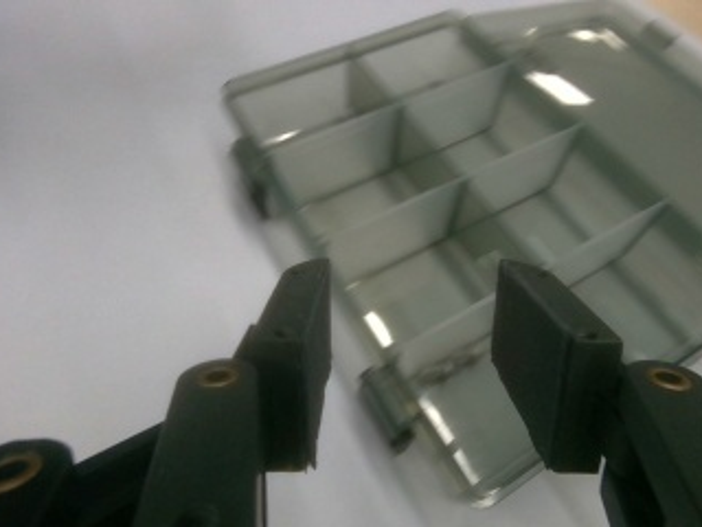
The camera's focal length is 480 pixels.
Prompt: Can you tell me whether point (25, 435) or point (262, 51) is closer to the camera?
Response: point (25, 435)

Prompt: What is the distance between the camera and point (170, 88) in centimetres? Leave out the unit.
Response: 27.2

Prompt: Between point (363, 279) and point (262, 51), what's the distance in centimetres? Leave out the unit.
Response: 17.0

